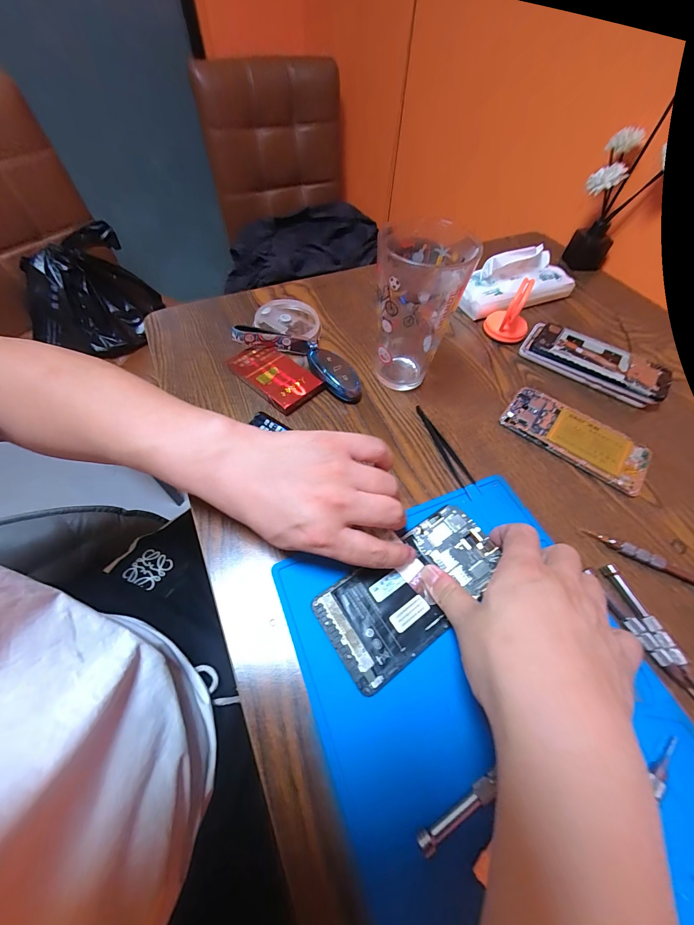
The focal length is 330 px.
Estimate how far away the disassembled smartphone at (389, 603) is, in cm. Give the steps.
Edges: (337, 651), (488, 537)
Real span across the line of sight ≈ 14.7 cm
Span in the image = √((488 - 337)² + (651 - 537)²) = 189 px
Depth = focal length × real span / span in the image = 330 × 14.7 / 189 = 25.7 cm
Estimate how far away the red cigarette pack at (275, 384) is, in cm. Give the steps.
Edges: (243, 350), (307, 401)
Real span across the line of sight ≈ 9.2 cm
Span in the image = √((307 - 243)² + (401 - 350)²) = 82 px
Depth = focal length × real span / span in the image = 330 × 9.2 / 82 = 37.0 cm
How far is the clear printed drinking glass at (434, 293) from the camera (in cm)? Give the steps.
Edges: (411, 223), (410, 391)
Real span across the line of sight ≈ 17.3 cm
Span in the image = √((411 - 410)² + (391 - 223)²) = 168 px
Depth = focal length × real span / span in the image = 330 × 17.3 / 168 = 34.0 cm
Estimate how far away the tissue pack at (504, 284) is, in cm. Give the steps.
Edges: (458, 308), (573, 278)
Real span across the line of sight ≈ 16.6 cm
Span in the image = √((573 - 458)² + (308 - 278)²) = 119 px
Depth = focal length × real span / span in the image = 330 × 16.6 / 119 = 46.0 cm
